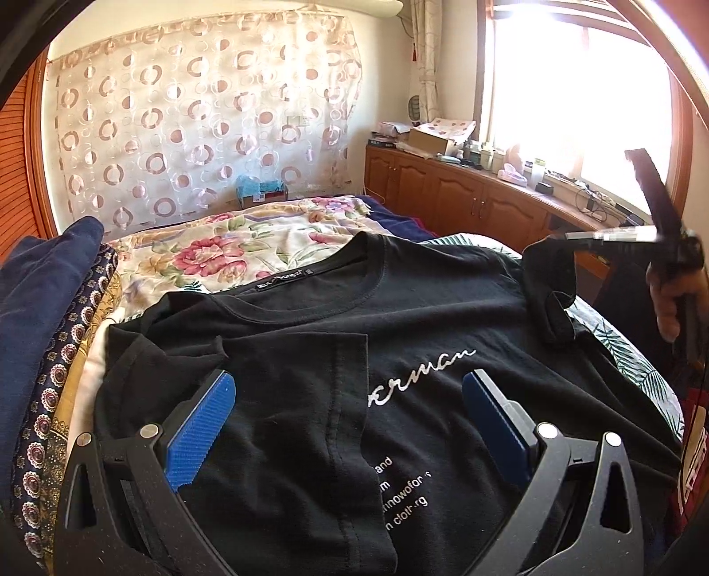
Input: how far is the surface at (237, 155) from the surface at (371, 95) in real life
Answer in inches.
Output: 41.5 inches.
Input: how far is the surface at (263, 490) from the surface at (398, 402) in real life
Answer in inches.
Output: 3.8 inches.
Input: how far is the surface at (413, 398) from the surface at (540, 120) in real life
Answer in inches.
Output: 71.3 inches.
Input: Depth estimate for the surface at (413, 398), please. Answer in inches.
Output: 6.4 inches.
